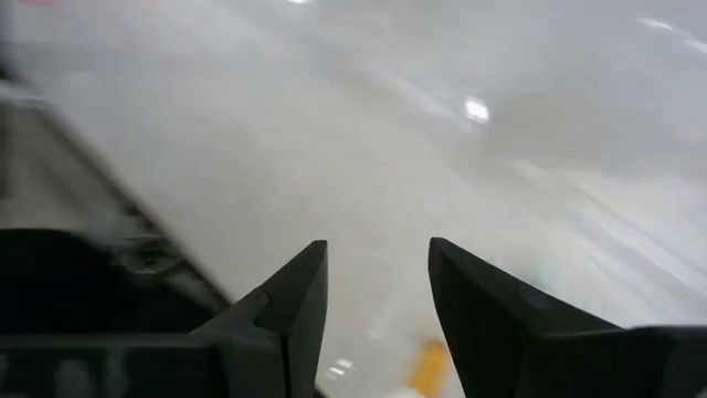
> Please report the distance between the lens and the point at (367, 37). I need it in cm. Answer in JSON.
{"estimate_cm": 23.7}
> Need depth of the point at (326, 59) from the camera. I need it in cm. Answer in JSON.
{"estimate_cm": 25.8}
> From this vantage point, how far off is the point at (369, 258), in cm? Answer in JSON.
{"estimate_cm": 28.8}
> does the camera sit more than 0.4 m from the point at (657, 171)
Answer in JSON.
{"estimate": false}
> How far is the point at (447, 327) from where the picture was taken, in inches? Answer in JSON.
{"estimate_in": 4.0}
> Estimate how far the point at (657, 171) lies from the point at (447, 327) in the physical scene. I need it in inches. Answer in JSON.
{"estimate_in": 6.2}
